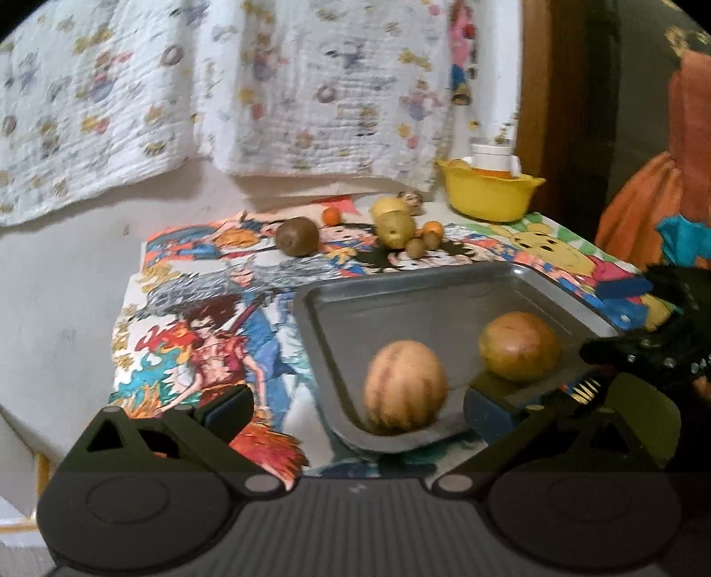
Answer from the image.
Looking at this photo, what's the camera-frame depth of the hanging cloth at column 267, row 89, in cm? 40.3
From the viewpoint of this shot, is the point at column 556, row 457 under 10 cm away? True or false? True.
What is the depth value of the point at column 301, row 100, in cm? 45.0
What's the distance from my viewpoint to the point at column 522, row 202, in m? 0.553
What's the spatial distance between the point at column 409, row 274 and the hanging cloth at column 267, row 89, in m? 0.354
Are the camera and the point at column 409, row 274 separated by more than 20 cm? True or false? True.
